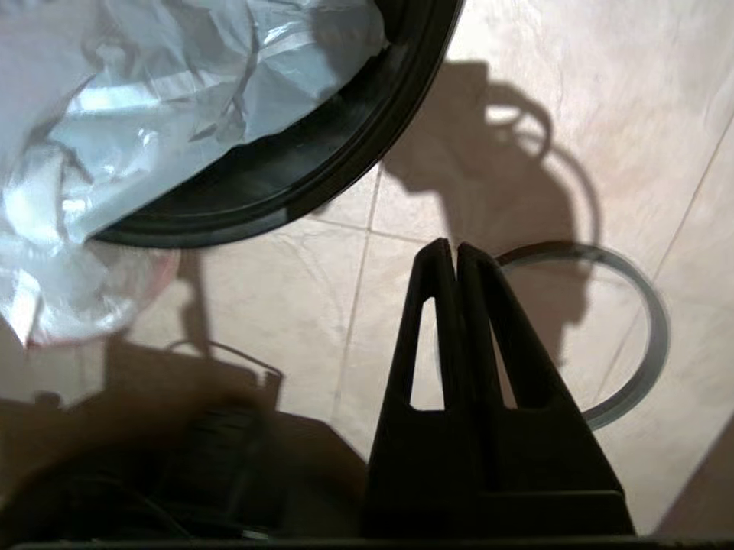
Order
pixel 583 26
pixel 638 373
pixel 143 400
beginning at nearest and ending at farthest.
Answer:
1. pixel 583 26
2. pixel 638 373
3. pixel 143 400

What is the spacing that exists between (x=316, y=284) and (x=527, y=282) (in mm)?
226

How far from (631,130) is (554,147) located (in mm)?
71

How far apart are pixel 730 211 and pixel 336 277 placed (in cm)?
40.4

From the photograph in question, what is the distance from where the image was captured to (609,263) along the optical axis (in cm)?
48.3

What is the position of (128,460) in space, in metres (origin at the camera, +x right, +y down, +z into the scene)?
(-0.301, 0.236, 0.649)

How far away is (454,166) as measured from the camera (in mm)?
458

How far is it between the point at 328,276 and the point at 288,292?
0.161ft

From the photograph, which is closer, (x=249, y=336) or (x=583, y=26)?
(x=583, y=26)

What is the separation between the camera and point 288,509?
1.782 feet

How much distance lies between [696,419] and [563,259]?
29.7cm

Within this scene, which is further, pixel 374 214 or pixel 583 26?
pixel 374 214

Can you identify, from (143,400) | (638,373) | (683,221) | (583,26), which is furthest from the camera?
(143,400)

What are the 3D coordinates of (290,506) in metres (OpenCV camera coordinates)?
(-0.083, 0.258, 0.551)

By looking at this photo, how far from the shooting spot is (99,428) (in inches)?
26.12

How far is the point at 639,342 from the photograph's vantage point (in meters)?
0.523

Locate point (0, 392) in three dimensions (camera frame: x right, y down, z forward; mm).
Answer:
(-454, 146, 650)

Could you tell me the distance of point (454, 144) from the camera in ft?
1.474

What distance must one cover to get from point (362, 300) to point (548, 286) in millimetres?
201

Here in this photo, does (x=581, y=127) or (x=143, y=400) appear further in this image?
(x=143, y=400)

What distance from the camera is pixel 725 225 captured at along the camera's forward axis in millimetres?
452

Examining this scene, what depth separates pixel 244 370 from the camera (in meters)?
0.598

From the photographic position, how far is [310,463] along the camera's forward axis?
0.657 meters
